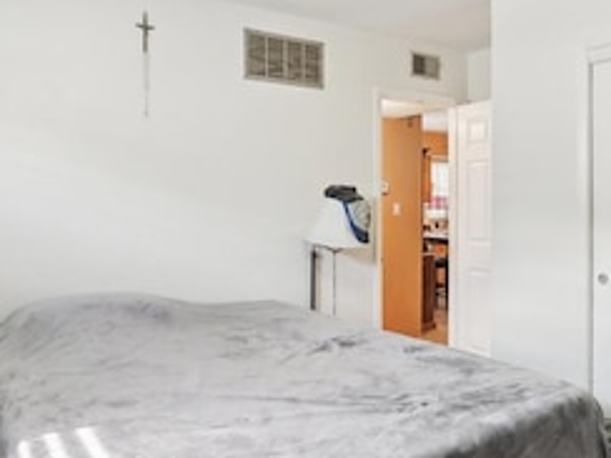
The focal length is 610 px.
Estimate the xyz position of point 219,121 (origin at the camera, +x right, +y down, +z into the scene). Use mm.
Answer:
(-476, -636, 3535)

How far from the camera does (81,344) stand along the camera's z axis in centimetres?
253

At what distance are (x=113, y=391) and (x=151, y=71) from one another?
189cm

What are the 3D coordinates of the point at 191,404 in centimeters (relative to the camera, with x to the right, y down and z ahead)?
(-33, 52, 192)

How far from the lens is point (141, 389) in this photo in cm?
205

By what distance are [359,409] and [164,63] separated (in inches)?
90.2

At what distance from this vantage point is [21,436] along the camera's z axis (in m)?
1.73

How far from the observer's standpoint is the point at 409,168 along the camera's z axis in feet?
17.4

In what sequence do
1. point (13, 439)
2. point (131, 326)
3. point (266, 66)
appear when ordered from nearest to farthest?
1. point (13, 439)
2. point (131, 326)
3. point (266, 66)

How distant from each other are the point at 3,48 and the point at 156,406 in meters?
1.99

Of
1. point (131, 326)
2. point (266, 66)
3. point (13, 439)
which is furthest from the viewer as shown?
point (266, 66)

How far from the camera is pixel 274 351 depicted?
249cm

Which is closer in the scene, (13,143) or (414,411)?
(414,411)

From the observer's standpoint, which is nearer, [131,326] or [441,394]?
[441,394]

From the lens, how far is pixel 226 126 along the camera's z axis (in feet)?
11.7

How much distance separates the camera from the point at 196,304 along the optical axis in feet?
11.0

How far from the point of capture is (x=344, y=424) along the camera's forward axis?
67.3 inches

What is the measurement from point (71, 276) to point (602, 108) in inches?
109

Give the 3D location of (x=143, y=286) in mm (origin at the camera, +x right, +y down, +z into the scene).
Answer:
(-837, 291, 3366)

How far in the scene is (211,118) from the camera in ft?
11.5

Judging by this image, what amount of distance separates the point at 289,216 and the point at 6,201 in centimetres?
154

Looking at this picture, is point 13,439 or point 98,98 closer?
point 13,439

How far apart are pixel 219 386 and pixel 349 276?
2.12 meters
